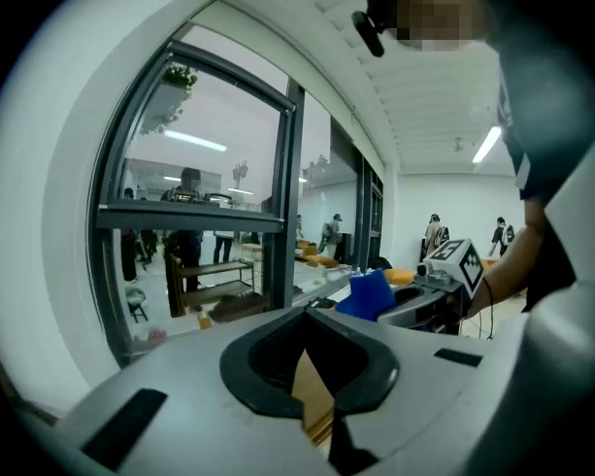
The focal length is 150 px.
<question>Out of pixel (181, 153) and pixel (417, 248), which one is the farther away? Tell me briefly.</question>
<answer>Between pixel (181, 153) and pixel (417, 248), the more distant from the lens is pixel (417, 248).</answer>
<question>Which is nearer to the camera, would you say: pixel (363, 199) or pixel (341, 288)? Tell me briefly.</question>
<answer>Measured from the camera, the closer of pixel (363, 199) and pixel (341, 288) is pixel (341, 288).</answer>
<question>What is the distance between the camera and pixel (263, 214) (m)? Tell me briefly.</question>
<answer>In this image, the depth of pixel (263, 214) is roughly 0.79 m.</answer>
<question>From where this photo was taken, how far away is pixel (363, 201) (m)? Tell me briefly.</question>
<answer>Pixel (363, 201) is at a depth of 2.14 m.</answer>
